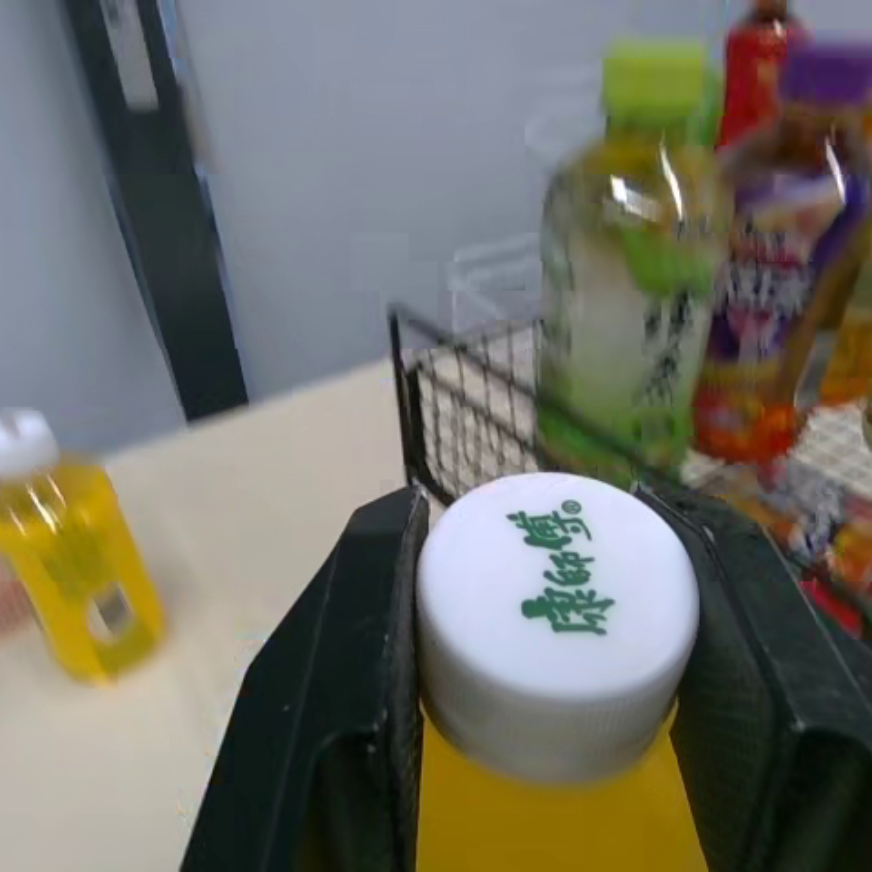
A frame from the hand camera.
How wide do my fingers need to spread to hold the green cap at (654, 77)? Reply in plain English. The breadth of the green cap at (654, 77) is about 2.9 cm.
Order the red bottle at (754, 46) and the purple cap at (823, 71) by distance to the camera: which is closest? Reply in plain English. Of the two, the red bottle at (754, 46) and the purple cap at (823, 71), the one nearest the camera is the purple cap.
